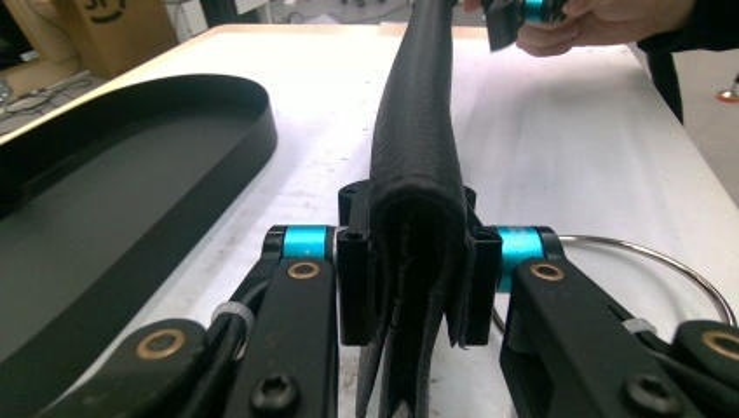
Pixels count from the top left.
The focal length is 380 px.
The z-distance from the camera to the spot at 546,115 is 290 mm.
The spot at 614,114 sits 286 mm from the camera.
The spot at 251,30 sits 552 mm from the camera.
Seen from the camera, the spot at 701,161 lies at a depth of 236 mm.
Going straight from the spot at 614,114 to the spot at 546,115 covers 51 mm.
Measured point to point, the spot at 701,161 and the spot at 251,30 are 547 mm apart.
